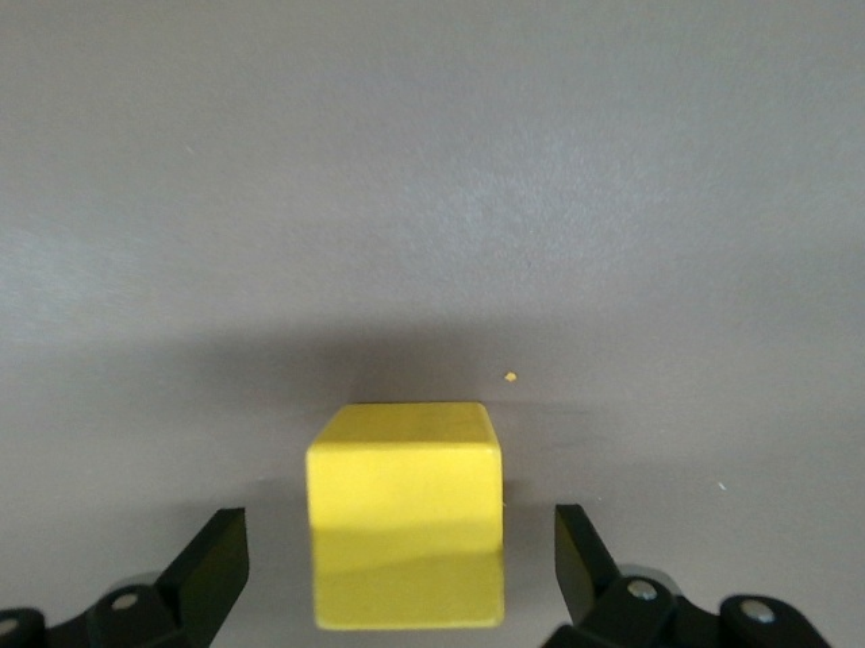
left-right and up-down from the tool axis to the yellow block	Right: 0cm, up: 3cm
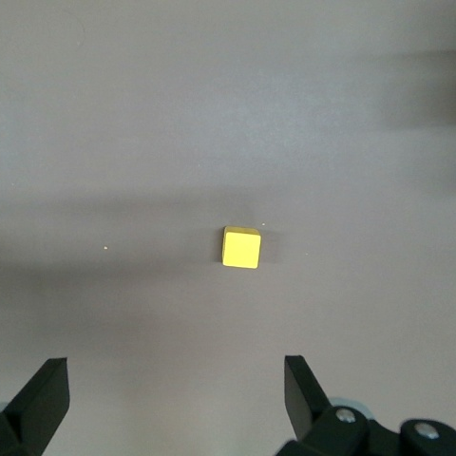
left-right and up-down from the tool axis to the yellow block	Right: 7cm, up: 0cm
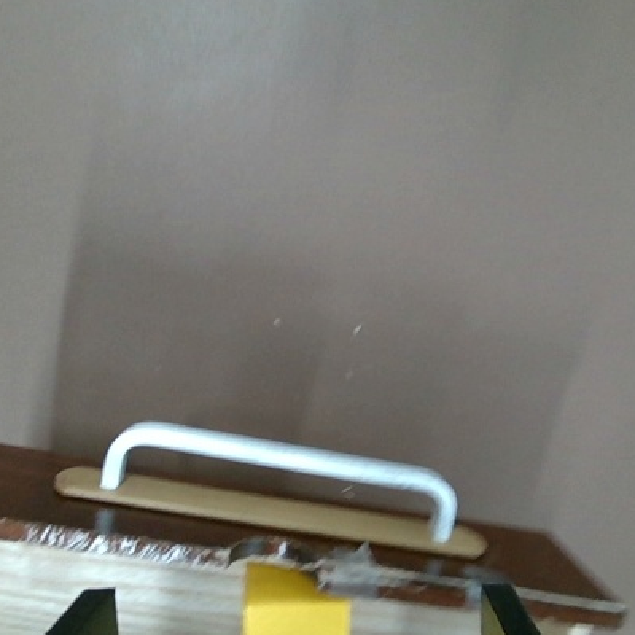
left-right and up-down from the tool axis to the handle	Left: 6cm, up: 2cm
